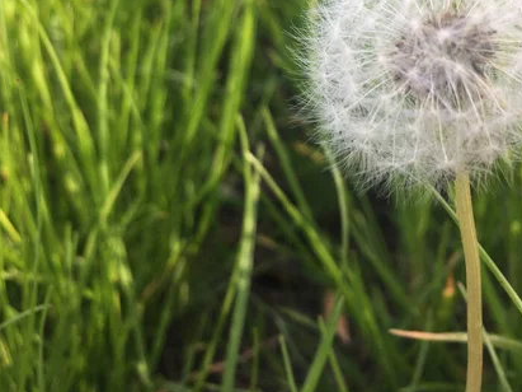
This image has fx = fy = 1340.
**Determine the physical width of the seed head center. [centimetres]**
about 1.6 cm

